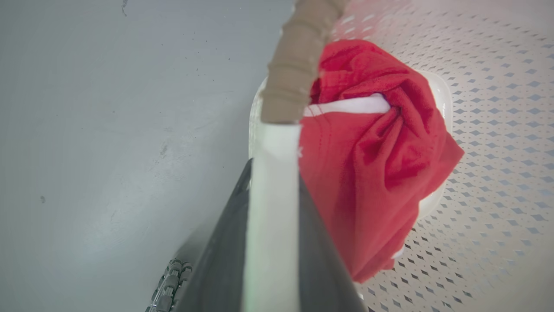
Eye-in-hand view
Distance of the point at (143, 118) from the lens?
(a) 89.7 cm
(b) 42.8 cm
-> b
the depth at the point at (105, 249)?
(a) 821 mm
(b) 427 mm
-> b
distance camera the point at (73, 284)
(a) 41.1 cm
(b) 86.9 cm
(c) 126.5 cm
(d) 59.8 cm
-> a
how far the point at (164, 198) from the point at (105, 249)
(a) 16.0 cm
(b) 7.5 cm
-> a
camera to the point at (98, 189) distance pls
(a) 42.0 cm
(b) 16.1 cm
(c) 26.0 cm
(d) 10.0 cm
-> a
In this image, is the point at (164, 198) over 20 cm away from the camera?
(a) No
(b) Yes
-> b
